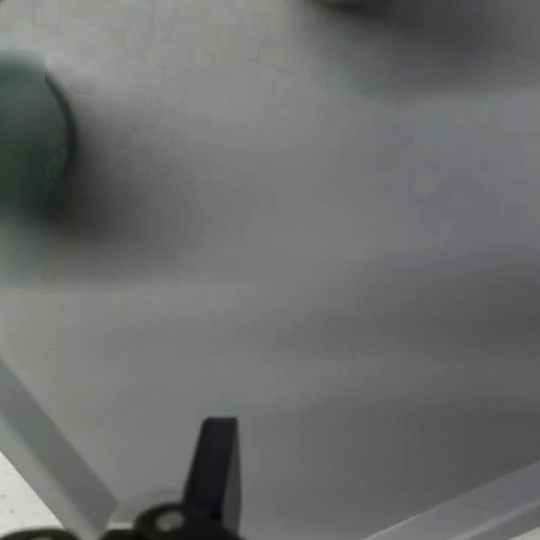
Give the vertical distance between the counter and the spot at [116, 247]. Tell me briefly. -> Its height is 0.0 cm.
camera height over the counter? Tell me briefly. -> It's 28.9 cm up.
